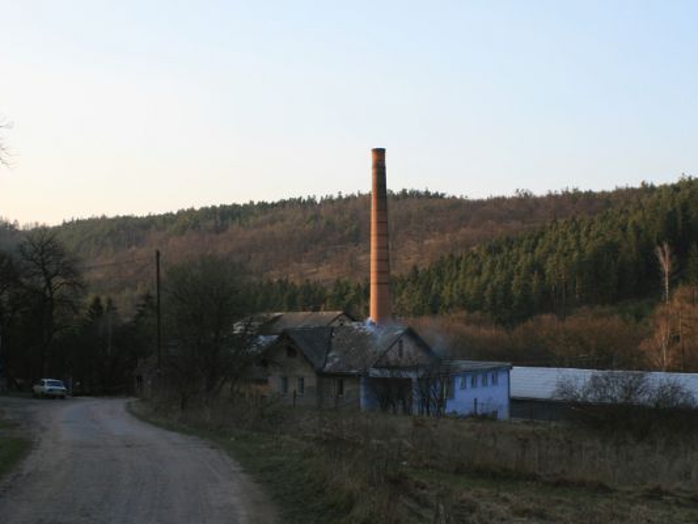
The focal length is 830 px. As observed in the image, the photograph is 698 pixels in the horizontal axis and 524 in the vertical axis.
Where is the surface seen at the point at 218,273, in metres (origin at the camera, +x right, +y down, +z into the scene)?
(-5.77, 0.49, 36.62)

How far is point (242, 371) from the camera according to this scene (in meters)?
38.7

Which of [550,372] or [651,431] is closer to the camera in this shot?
[651,431]

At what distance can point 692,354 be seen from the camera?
64.9 metres

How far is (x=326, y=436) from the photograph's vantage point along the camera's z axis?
17.8 metres

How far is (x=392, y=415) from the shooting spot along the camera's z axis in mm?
35663

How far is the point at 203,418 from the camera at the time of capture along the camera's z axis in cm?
2463

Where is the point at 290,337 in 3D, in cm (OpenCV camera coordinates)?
(-347, 444, 4896)

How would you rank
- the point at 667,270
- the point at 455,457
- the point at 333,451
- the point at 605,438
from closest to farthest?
the point at 333,451
the point at 455,457
the point at 605,438
the point at 667,270

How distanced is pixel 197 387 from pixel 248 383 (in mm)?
13371

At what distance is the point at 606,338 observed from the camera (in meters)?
71.5

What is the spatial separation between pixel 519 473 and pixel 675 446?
10.5m

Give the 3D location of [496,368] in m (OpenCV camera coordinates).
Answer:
(9.43, 6.80, 52.71)

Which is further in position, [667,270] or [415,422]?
[667,270]

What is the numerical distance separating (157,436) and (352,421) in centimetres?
540

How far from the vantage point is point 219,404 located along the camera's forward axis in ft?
90.9

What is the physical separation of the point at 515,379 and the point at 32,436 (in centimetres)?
4132

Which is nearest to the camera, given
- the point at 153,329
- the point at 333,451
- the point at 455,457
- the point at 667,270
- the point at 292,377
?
the point at 333,451

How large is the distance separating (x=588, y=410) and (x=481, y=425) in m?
5.96

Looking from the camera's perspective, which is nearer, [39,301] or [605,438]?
[605,438]

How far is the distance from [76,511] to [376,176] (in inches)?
1807

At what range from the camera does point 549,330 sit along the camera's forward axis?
76.4 metres

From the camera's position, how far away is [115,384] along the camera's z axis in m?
70.0
